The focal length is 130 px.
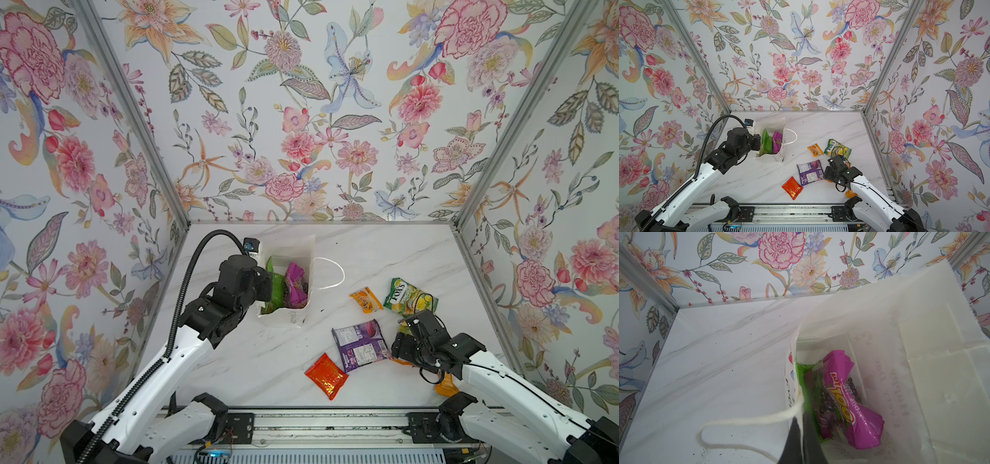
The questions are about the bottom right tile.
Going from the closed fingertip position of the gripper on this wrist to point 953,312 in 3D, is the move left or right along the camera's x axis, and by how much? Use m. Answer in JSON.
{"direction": "right", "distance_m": 0.127}

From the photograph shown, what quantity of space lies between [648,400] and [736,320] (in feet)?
0.970

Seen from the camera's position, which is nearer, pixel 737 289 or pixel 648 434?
pixel 648 434

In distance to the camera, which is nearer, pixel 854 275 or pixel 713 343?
pixel 713 343

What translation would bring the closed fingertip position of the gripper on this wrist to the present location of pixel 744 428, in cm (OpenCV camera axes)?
(-13.6, 13.3, 21.2)

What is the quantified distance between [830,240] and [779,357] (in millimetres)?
414

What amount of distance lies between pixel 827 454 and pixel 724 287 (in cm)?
58.3

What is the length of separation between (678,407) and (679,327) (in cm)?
26.1

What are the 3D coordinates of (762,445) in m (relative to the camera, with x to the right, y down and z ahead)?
(-0.089, 0.211, 0.291)

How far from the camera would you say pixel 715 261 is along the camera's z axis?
430mm

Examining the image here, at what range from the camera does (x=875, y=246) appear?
501 mm

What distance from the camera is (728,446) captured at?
0.946 feet

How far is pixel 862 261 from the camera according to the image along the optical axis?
1.765 ft

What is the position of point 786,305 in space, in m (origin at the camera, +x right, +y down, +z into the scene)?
(-0.066, -0.145, 0.518)

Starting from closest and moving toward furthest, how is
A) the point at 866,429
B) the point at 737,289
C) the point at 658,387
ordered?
the point at 866,429
the point at 658,387
the point at 737,289

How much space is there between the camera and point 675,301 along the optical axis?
0.502 meters

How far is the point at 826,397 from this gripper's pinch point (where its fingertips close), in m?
0.140

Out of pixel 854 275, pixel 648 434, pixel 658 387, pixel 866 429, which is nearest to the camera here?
pixel 866 429

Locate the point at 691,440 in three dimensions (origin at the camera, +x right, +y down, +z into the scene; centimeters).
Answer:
(-25.0, 20.0, 29.1)

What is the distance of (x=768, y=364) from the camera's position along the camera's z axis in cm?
38.9

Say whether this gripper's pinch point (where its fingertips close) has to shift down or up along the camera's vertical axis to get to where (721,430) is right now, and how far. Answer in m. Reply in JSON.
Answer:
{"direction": "down", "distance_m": 0.135}

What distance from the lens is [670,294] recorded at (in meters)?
0.481

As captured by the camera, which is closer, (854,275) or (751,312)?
(751,312)

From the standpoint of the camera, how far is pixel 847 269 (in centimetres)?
54.9

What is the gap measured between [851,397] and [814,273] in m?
0.484

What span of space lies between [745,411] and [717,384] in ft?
0.357

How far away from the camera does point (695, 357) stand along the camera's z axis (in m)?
0.392
